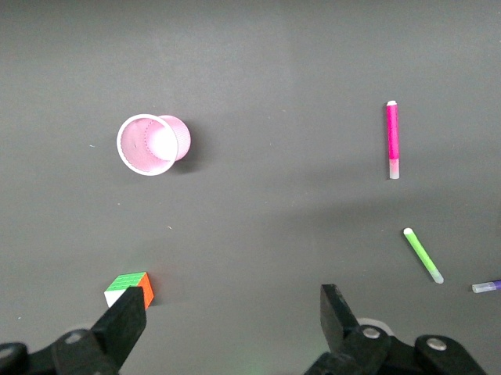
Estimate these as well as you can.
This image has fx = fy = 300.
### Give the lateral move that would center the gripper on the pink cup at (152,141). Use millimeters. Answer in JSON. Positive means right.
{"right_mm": -160}

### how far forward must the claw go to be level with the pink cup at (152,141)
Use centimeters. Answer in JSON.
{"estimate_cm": 35.7}

